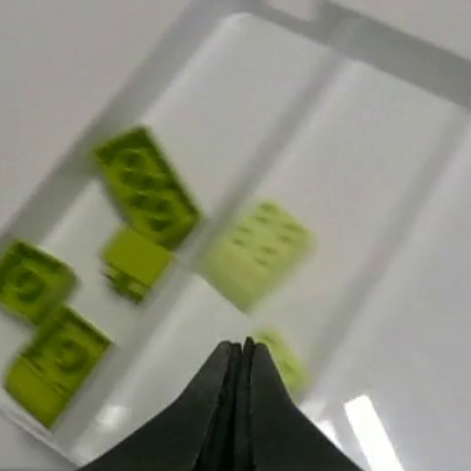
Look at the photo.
For the lime green lego at [67, 347] to get to the white tray at [417, 160], it must be dragged across the image to the right.
To place the white tray at [417, 160] at the lime brick at [261, 247], the robot would have to move it horizontally to the left in the image.
the on-screen vertical direction for getting the white tray at [417, 160] to the lime green lego at [67, 347] is down
In image terms, the vertical direction the lime brick at [261, 247] must move to reach the lime green lego at [67, 347] is down.
